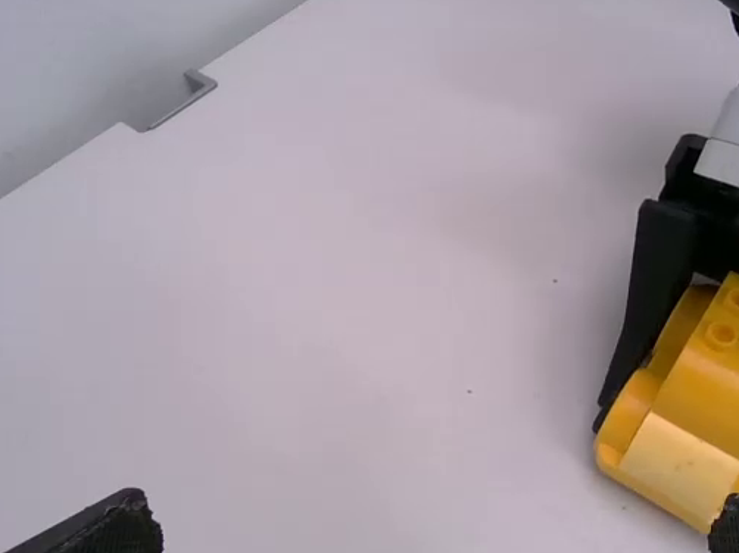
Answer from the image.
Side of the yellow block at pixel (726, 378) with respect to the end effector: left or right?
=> right
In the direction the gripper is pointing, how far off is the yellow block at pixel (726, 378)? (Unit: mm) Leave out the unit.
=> 82
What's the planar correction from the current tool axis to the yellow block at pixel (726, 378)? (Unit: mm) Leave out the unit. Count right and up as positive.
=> 93, -24
